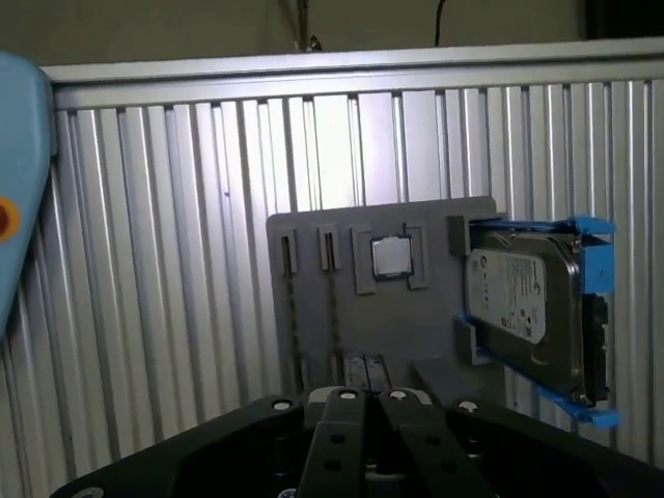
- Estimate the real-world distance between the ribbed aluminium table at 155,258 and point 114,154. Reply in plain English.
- Close to 9.5 cm.
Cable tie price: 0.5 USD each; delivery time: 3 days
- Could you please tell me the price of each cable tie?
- 0.5 USD each
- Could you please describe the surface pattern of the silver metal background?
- It has long, parallel ridges and grooves running across it.
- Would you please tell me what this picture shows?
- A gripper's dark jaws are in front of a grey plate holding a hard drive and a small square chip, all on a ridged silver metal surface.
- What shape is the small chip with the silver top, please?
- It is roughly square and looks flat.
